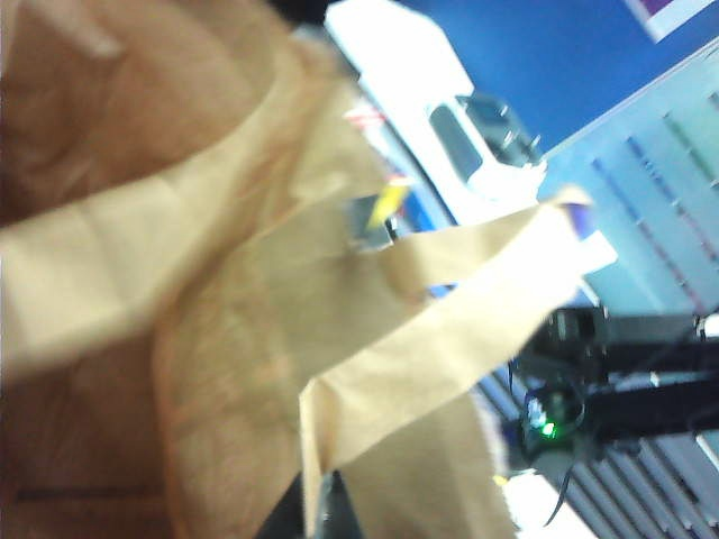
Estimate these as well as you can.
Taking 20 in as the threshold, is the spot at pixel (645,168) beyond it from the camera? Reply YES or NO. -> YES
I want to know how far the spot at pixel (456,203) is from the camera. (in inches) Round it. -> 26 in
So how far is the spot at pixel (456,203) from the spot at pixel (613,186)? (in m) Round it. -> 0.41 m
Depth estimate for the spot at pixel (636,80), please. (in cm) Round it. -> 75 cm
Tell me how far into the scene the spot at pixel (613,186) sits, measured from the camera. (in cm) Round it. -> 91 cm
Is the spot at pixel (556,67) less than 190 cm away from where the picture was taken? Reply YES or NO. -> YES
